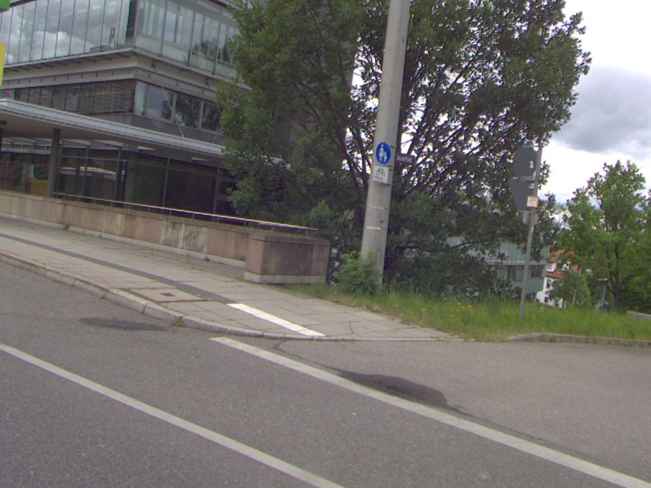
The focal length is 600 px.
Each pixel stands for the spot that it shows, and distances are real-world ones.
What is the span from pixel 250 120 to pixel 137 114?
40.1ft

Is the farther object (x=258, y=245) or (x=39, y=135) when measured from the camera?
(x=39, y=135)

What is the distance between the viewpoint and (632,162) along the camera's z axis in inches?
1112

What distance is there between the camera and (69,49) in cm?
2720

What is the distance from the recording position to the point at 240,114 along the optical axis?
16588mm

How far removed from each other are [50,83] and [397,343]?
27031mm

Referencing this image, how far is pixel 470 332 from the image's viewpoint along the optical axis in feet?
31.5

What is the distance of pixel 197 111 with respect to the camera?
31538 mm

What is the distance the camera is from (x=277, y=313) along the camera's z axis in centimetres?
896

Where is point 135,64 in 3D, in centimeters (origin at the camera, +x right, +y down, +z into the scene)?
(-766, -698, 2477)

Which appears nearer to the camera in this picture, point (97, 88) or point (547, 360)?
point (547, 360)

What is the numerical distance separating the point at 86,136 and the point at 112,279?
1377cm

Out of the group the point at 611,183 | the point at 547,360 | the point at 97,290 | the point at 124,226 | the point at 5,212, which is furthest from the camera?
the point at 611,183

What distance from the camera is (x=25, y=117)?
1857cm

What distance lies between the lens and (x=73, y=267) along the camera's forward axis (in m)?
10.8

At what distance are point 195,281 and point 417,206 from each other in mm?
5139

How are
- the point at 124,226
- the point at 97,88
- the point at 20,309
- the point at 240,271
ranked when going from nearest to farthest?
the point at 20,309 < the point at 240,271 < the point at 124,226 < the point at 97,88

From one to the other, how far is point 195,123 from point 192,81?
16.6 feet

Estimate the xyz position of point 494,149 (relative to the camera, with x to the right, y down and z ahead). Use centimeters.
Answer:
(399, -215, 1397)

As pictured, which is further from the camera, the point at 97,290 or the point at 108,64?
the point at 108,64

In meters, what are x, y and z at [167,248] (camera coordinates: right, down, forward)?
(-4.05, 0.11, 15.81)

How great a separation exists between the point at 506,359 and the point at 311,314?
2.98 meters

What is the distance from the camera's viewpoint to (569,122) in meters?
15.3
